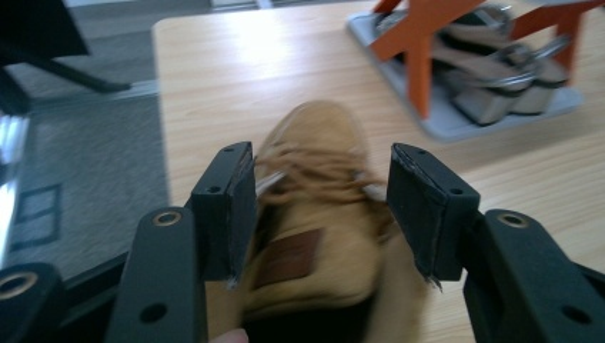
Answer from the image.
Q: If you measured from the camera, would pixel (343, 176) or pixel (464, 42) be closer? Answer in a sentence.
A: Weighing pixel (343, 176) against pixel (464, 42) for camera distance, the nearer is pixel (343, 176).
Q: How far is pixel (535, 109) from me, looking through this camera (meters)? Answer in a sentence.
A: Looking through the camera, pixel (535, 109) is about 0.370 meters away.
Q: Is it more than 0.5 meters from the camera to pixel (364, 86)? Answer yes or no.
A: no
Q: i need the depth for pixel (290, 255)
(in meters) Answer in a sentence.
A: In this image, the depth of pixel (290, 255) is roughly 0.159 meters.
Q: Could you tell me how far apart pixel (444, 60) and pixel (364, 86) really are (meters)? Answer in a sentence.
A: distance from pixel (444, 60) to pixel (364, 86) is roughly 0.097 meters
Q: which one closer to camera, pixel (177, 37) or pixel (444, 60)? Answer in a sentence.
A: Weighing pixel (177, 37) against pixel (444, 60) for camera distance, the nearer is pixel (444, 60).
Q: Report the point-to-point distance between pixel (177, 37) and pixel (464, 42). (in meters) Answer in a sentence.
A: The distance separating pixel (177, 37) and pixel (464, 42) is roughly 0.392 meters.
